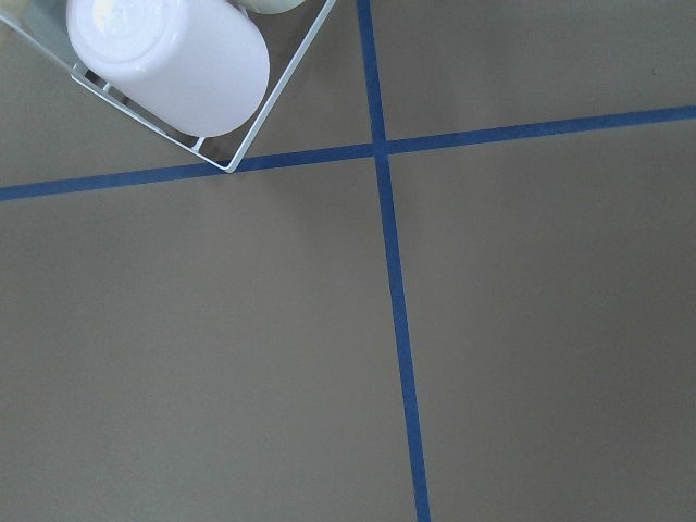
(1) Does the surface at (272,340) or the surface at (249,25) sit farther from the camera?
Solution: surface at (272,340)
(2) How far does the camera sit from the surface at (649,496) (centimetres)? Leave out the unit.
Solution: 37.5
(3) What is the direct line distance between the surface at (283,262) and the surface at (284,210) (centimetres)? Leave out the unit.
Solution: 3.9
